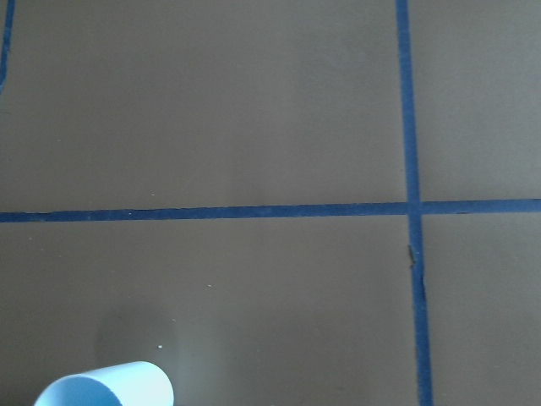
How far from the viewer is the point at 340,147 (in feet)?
1.084

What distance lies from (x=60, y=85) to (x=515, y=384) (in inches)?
18.60

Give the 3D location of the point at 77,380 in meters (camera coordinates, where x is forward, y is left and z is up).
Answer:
(0.275, 0.137, -0.126)

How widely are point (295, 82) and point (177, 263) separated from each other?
0.622 feet

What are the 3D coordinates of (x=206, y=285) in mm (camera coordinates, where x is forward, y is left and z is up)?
(334, 55, -71)

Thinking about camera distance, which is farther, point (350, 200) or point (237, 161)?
point (237, 161)

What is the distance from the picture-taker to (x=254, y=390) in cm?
31.5

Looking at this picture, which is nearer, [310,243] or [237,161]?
[310,243]

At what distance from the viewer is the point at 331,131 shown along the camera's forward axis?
0.334m

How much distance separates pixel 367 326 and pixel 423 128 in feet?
0.547

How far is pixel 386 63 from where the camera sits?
0.334 metres

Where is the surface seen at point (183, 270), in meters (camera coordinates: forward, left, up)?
(0.339, 0.077, -0.059)

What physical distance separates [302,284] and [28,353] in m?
0.258

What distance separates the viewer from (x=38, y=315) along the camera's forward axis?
35.7 cm

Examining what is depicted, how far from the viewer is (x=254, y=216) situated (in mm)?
335

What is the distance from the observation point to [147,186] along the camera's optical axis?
357mm

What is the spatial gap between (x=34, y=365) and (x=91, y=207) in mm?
151

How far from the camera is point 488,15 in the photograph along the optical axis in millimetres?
325

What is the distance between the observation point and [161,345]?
333mm

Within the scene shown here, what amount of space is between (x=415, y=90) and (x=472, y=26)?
7.2 centimetres

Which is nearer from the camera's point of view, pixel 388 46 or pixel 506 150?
pixel 506 150
